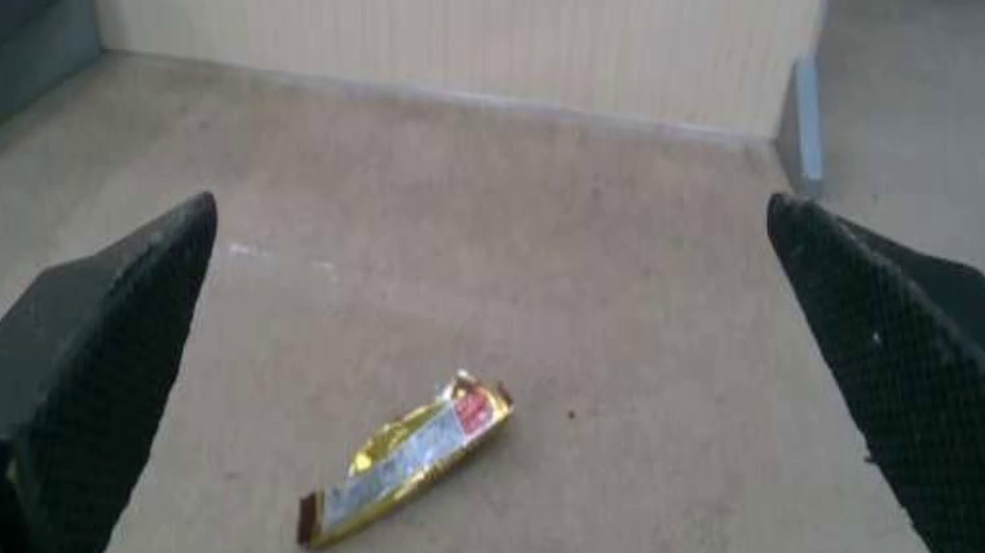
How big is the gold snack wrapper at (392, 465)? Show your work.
Actual span ~ 19.6 cm
Opposite edges: (297, 534), (502, 386)
Span in the image = sqrt((502 - 297)**2 + (534 - 386)**2) = 253 px
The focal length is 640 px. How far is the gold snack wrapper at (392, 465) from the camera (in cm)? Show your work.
Depth = focal length * actual span / span in the image = 640 * 19.6 / 253 = 49.6 cm
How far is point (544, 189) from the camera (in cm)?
89.1
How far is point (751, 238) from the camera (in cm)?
81.2
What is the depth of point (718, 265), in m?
0.761
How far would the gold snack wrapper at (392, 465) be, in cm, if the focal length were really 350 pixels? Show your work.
Depth = focal length * actual span / span in the image = 350 * 19.6 / 253 = 27.1 cm
